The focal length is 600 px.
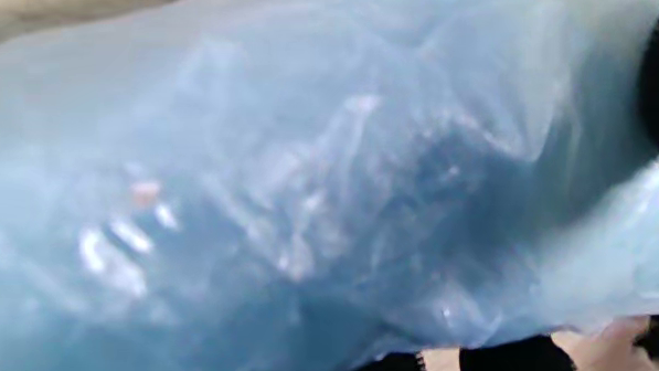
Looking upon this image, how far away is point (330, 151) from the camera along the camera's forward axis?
80mm

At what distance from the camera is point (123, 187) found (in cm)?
7.5

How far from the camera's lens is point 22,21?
0.099 m

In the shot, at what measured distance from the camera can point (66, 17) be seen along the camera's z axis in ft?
0.332

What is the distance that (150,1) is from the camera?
10.5 centimetres
